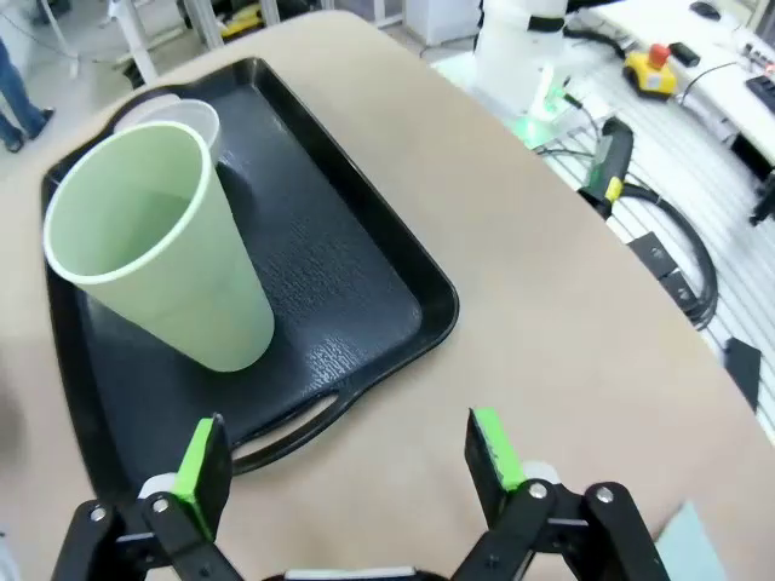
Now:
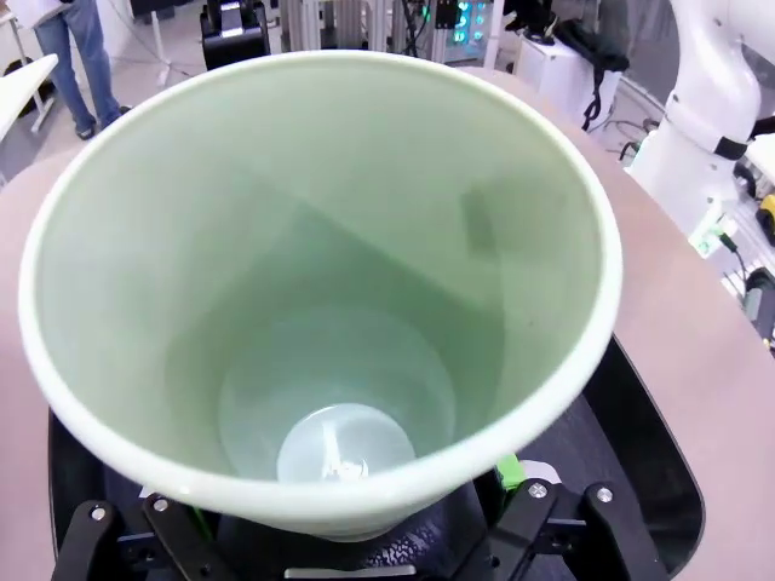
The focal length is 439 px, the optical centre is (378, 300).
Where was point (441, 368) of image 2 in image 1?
hidden
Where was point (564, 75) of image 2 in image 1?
out of view
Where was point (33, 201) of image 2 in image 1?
[1, 219]
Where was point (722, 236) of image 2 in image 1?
[566, 97]
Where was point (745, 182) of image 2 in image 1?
[606, 45]
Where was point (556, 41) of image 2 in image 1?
out of view
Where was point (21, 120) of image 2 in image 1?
out of view
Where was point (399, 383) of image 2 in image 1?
hidden
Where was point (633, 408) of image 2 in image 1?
[401, 239]
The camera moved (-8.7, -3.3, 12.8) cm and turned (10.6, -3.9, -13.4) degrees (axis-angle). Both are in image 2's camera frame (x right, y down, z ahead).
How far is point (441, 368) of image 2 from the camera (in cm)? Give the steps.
Same point in image 1: hidden, so can't triangulate
Depth by eye ≈ 15.2 cm
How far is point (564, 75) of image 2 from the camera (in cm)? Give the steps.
Same point in image 1: out of view, so can't triangulate
Depth by eye ≈ 163.1 cm
